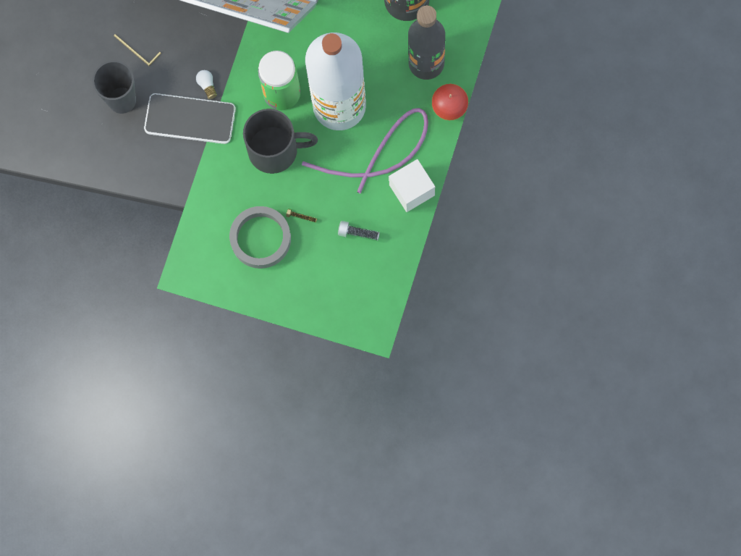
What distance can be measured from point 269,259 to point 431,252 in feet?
2.387

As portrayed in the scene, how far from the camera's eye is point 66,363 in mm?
4066

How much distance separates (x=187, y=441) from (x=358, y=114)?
34.41 inches

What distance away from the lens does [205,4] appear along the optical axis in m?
3.363

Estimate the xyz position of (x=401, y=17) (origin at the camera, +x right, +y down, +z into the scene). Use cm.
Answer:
(5.2, -43.3, 352.5)

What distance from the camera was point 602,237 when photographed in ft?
13.441

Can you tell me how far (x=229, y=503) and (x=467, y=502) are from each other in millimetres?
451

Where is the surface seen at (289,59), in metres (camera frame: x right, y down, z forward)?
(-0.130, -0.350, 3.386)

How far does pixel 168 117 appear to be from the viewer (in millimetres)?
3502

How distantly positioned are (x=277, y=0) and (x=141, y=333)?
86.6 centimetres

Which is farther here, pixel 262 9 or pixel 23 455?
pixel 23 455

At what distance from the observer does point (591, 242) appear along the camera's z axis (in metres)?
4.095

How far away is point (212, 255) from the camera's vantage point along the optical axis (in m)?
3.456

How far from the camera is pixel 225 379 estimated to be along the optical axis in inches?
159.51

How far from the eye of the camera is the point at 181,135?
3.494 metres

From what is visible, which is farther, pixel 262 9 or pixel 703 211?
pixel 703 211

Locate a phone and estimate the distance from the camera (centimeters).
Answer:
[189, 118], 350.1 centimeters
